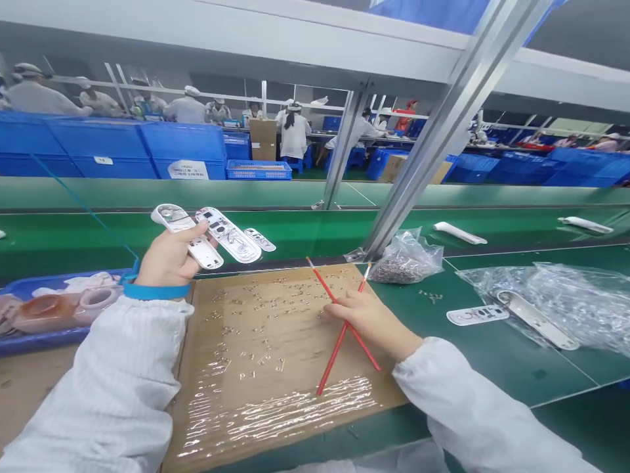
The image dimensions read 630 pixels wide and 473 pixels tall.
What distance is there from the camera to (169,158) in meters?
1.560

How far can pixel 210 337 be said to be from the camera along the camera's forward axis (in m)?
0.318

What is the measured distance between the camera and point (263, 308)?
37.7 cm

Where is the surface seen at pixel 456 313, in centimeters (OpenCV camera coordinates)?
(28.7, 20.9, 44.0)

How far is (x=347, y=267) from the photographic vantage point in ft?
1.684

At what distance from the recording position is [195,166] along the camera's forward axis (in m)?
1.643

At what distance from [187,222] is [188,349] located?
0.257 meters

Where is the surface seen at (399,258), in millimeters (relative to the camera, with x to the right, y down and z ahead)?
(182, 62, 460)

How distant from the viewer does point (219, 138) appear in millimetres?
1593

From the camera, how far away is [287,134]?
125.78 inches

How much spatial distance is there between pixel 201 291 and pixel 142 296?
0.644 ft

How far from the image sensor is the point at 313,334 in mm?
349

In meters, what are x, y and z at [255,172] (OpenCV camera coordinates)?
(-0.554, -0.790, 1.849)

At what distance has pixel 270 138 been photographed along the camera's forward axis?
8.860 ft
